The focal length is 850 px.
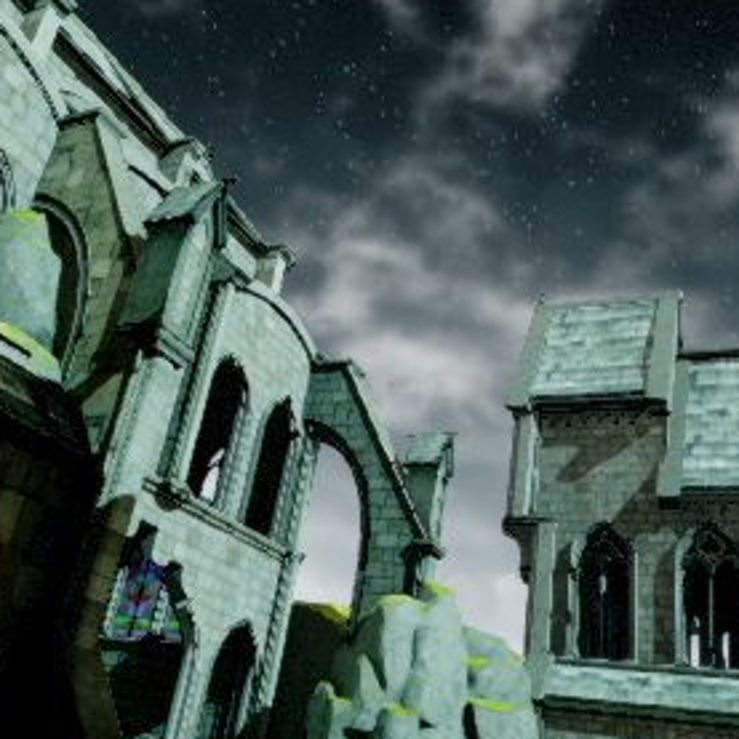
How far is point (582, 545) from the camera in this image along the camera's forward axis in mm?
27260

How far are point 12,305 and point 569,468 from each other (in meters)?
19.0

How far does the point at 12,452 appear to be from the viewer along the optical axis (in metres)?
12.7

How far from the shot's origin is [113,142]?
18.8 meters

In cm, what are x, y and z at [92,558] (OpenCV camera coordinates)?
(-419, 287, 1305)

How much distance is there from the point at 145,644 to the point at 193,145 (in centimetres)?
1556

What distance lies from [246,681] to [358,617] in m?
3.73

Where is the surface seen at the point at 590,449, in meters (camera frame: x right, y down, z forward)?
(7.50, 2.70, 28.60)

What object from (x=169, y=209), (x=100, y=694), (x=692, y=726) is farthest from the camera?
(x=692, y=726)

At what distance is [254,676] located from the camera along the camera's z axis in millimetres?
24038

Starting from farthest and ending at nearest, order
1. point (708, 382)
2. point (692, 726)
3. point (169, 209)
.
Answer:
point (708, 382)
point (692, 726)
point (169, 209)

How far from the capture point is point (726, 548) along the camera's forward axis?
2795 centimetres

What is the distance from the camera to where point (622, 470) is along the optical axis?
91.1 feet

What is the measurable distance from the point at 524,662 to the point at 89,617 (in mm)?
16603

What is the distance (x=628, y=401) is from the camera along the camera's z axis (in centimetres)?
2841

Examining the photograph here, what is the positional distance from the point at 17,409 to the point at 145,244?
4112mm

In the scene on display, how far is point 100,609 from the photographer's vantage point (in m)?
13.0

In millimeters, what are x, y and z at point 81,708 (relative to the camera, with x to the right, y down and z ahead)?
(-3934, 4641, 11800)

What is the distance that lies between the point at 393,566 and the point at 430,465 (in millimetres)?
3162

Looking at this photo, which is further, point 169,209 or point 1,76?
point 1,76

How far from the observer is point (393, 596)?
72.1 feet

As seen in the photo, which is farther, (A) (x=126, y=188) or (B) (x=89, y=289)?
(A) (x=126, y=188)

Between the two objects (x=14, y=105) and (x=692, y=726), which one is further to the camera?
(x=692, y=726)
